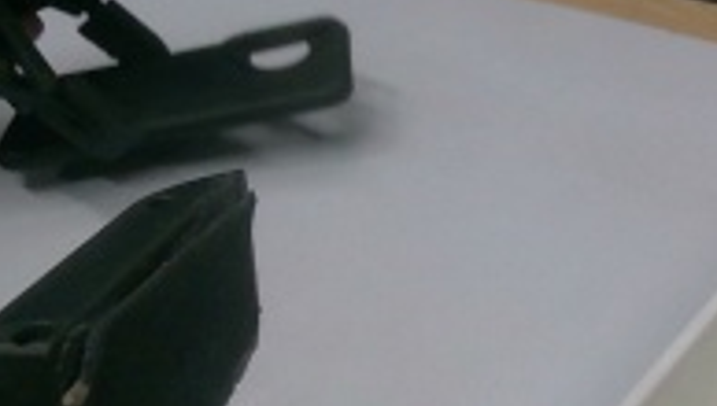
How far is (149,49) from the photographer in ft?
1.450

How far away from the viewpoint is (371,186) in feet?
1.231

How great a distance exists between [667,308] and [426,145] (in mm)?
153

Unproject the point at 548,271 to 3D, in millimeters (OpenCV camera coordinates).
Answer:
(75, 27, 309)

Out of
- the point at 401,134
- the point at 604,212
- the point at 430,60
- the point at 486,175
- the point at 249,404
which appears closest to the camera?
the point at 249,404

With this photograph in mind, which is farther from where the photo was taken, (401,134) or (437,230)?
(401,134)

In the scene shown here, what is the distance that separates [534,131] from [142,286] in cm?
33.8

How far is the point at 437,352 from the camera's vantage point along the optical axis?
0.286m

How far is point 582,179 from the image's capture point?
35.4 cm

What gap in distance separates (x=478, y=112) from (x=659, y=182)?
4.27 inches

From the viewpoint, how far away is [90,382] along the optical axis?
0.067 metres

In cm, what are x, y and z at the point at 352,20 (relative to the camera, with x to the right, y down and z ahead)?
(-0.2, -12.0, 53.1)

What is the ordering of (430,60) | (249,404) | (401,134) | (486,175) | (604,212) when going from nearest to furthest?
1. (249,404)
2. (604,212)
3. (486,175)
4. (401,134)
5. (430,60)

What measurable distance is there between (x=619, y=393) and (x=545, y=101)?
196 millimetres

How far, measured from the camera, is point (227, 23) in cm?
55.5

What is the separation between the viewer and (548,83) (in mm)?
429

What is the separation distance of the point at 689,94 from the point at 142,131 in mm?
270

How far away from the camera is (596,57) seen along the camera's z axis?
0.445m

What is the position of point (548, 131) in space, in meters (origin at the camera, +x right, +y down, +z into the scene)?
(0.095, -0.036, 0.390)

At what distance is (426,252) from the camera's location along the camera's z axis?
330 millimetres

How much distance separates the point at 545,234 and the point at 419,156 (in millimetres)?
85

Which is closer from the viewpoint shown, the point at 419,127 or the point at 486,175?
the point at 486,175

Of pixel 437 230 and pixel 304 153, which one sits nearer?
pixel 437 230
